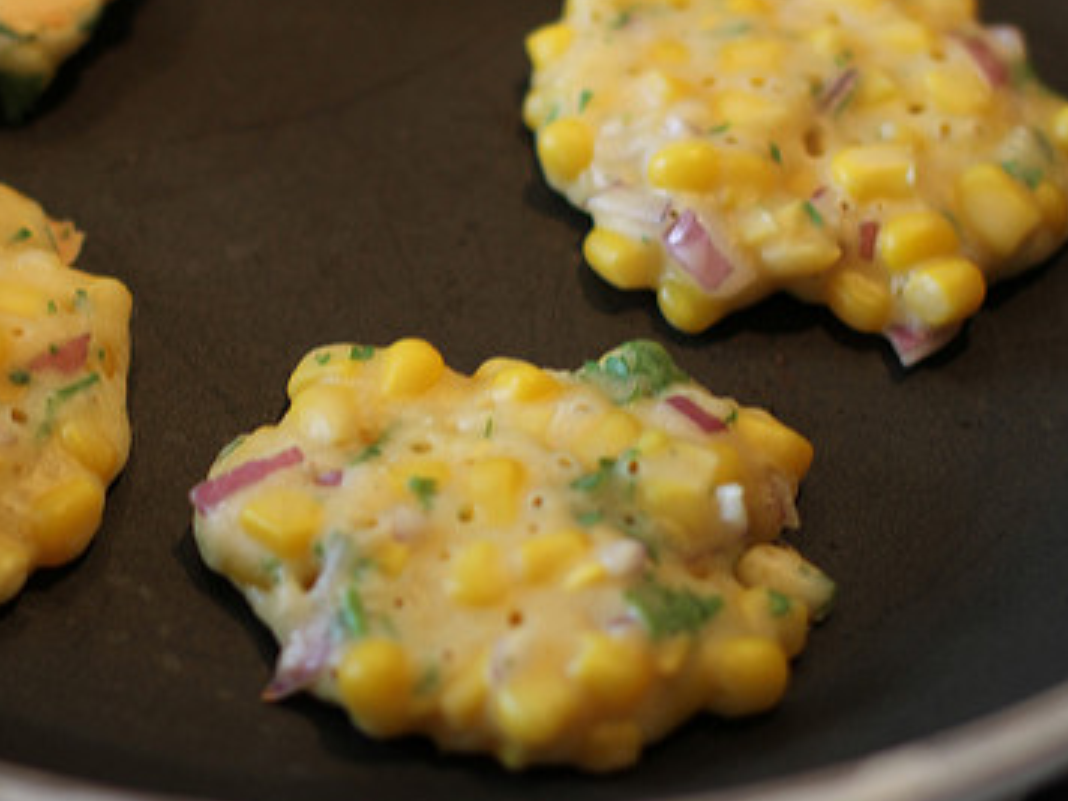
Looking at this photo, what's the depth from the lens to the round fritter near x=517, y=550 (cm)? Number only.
34
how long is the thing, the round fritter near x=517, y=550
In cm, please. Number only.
8
